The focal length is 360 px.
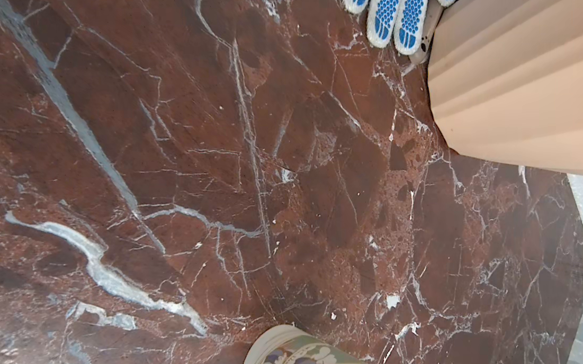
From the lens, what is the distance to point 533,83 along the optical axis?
10.31 inches

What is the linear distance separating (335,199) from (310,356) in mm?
119

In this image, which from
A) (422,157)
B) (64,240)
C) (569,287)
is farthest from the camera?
(569,287)

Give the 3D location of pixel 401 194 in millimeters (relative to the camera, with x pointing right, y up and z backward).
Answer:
(106, -13, -342)

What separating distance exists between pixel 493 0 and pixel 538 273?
1.442 ft

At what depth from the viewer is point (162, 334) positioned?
0.216 meters

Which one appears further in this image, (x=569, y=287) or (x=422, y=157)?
(x=569, y=287)

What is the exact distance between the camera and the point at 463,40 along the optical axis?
31.3 cm

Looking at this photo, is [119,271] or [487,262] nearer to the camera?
[119,271]

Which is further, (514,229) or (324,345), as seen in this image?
(514,229)

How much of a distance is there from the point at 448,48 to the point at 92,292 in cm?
33.1

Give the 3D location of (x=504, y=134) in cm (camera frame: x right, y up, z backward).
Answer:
(18.2, 3.7, -30.3)

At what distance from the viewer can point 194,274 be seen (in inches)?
8.91

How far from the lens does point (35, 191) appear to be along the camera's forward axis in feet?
0.586

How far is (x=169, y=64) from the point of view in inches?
8.42

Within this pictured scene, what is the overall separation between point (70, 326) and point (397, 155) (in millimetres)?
280

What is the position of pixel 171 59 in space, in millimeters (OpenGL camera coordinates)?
(-70, 66, -214)

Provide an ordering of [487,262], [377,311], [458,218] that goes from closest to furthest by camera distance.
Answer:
[377,311], [458,218], [487,262]

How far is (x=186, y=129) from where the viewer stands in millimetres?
220

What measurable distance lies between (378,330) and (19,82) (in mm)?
319

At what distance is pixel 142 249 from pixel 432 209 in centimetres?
29.0

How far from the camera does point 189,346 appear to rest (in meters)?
0.225

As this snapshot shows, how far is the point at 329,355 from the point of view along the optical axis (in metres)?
0.215
